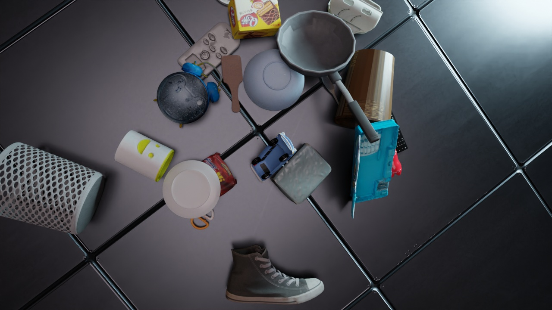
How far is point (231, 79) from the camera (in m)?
0.945
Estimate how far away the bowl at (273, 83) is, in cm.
93.4
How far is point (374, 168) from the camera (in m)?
0.864
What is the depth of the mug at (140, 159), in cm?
90.3
